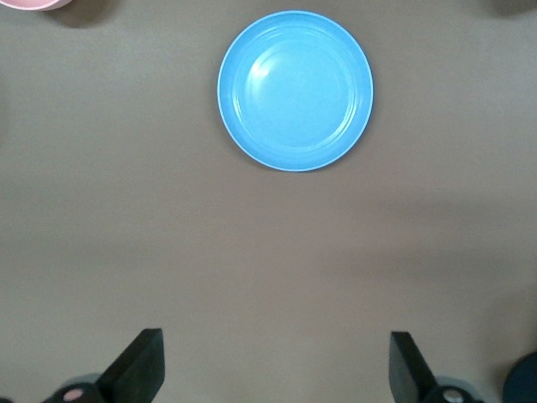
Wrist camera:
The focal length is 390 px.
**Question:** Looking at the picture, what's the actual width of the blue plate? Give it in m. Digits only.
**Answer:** 0.198

